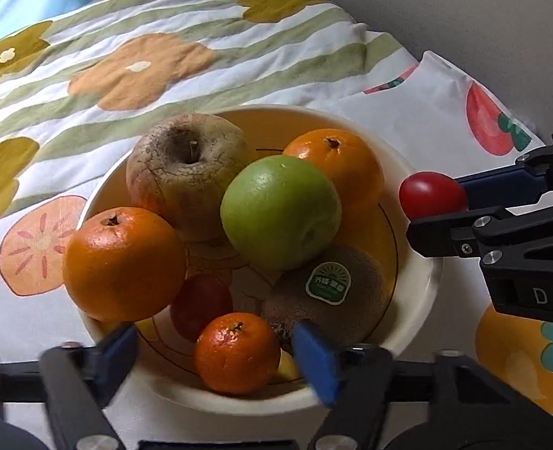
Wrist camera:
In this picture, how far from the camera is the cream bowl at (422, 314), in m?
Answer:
0.175 metres
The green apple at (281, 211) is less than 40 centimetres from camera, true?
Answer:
Yep
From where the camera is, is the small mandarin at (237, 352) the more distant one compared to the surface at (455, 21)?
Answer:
Nope
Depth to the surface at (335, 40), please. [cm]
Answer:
70.2 centimetres
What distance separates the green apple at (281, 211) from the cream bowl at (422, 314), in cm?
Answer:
8.0 centimetres
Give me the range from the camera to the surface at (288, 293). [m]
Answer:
0.176 metres
